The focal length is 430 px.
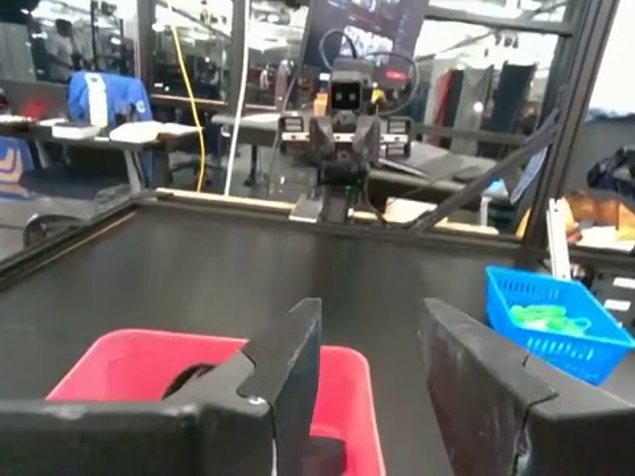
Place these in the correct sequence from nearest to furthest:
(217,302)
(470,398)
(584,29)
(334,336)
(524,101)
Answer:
(470,398) → (334,336) → (217,302) → (584,29) → (524,101)

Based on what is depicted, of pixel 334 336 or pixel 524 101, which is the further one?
pixel 524 101

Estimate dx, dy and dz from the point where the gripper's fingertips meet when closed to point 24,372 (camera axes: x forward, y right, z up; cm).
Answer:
(25.8, -26.2, -9.3)

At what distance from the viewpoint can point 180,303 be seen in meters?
0.50

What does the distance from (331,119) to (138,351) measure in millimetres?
389

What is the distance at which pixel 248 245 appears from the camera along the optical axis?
69.1 cm

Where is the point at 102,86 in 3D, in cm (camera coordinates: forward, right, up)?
(239.7, -118.2, 83.4)

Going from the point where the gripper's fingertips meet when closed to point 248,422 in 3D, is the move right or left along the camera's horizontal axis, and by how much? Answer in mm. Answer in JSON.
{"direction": "left", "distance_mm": 22}

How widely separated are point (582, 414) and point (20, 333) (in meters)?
0.49

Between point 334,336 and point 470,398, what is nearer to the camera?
point 470,398

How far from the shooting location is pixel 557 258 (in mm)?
689

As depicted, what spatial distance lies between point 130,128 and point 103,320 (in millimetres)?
2332

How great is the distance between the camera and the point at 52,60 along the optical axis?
3.04 metres

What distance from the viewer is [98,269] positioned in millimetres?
565

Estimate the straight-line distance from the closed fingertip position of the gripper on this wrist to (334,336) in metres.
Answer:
0.35

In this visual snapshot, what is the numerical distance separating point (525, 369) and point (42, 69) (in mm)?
3768

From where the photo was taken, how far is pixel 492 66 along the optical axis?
2.87 m

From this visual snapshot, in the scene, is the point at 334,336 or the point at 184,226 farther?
the point at 184,226

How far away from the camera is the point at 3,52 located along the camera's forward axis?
9.871ft

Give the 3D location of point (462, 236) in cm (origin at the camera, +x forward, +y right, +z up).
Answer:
(82.3, 28.2, 0.4)

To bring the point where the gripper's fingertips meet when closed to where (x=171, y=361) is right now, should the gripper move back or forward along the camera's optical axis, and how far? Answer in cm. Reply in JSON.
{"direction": "forward", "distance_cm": 21.0}

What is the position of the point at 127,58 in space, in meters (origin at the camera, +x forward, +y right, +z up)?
(3.050, -1.330, 1.258)

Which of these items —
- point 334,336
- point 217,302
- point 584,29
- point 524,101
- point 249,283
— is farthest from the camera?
point 524,101

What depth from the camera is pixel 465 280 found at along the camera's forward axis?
0.64m

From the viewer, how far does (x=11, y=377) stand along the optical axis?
0.36 meters

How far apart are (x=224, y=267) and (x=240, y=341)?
0.29 metres

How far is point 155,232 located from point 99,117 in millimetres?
2073
